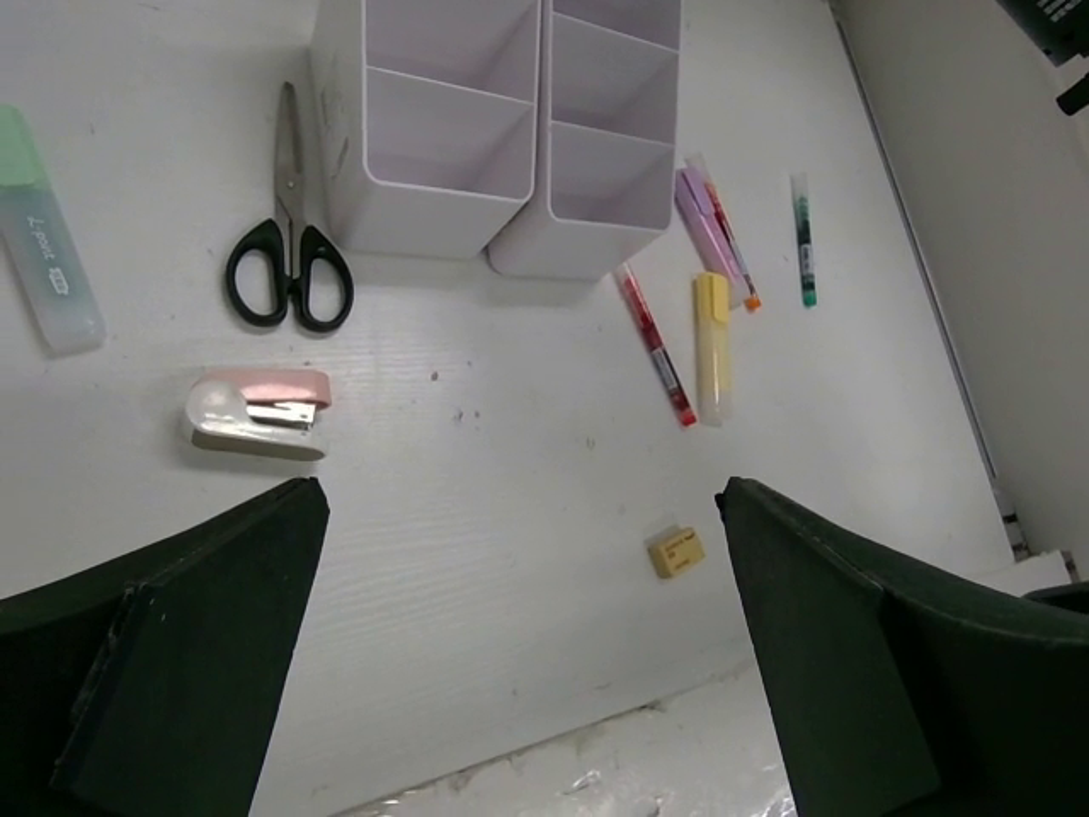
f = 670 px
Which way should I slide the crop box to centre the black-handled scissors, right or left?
Left
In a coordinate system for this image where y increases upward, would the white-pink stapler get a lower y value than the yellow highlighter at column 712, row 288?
Yes
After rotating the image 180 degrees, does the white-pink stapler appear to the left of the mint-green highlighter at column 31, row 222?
Yes
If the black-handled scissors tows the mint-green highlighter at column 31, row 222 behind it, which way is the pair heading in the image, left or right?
Right
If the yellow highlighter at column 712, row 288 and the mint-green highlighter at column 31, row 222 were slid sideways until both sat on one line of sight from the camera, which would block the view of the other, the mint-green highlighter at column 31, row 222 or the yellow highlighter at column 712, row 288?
The mint-green highlighter
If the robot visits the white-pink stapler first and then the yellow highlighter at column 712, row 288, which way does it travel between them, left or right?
Right
